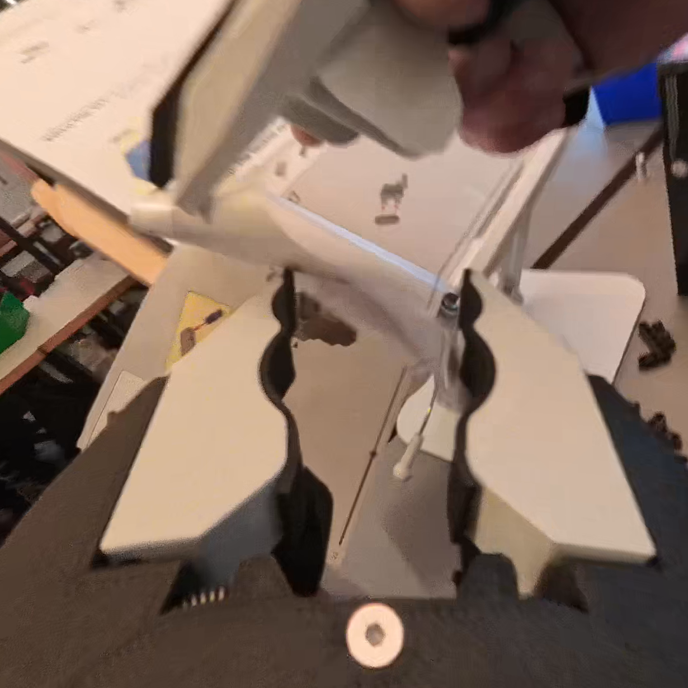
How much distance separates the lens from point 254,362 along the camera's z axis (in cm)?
9.7

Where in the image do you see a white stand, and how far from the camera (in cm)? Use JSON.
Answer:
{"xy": [592, 320], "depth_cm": 38.8}

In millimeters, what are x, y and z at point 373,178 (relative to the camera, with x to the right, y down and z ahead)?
(19, -102, 267)

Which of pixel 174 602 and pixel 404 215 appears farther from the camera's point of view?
pixel 404 215

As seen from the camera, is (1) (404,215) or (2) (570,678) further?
(1) (404,215)

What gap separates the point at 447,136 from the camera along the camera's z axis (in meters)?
0.12

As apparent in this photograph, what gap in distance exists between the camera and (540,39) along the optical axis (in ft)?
0.43

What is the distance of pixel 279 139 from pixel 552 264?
327 millimetres

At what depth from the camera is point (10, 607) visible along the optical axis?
61mm

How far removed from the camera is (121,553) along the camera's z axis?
2.58 inches

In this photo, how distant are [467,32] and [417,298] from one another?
0.13 metres

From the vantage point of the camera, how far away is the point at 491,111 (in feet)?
0.49

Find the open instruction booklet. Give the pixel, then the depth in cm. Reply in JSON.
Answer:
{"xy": [117, 60], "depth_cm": 29.8}

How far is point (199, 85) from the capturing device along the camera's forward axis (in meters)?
0.10

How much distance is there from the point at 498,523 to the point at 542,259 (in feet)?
1.53

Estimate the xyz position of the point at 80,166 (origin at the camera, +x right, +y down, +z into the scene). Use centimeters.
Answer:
(-14.2, -9.8, 25.3)

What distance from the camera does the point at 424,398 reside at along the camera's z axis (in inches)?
16.90

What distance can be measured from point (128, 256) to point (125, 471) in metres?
0.19
